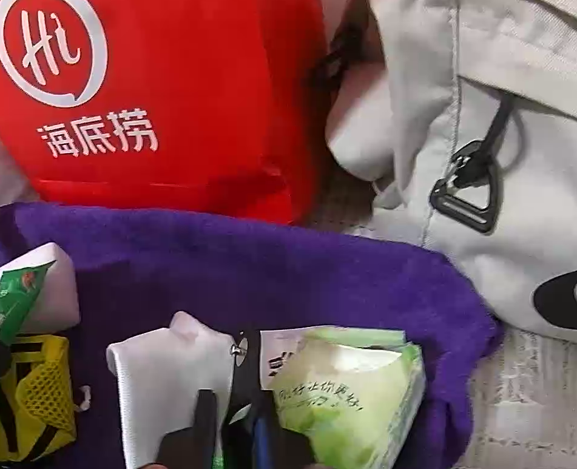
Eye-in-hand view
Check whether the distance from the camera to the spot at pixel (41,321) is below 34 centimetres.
yep
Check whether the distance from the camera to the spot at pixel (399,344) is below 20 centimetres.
yep
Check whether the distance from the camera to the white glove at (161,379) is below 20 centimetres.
yep
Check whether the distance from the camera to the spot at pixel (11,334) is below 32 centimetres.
yep
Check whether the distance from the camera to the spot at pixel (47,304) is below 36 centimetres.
yep
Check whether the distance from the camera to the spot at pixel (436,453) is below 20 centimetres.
yep
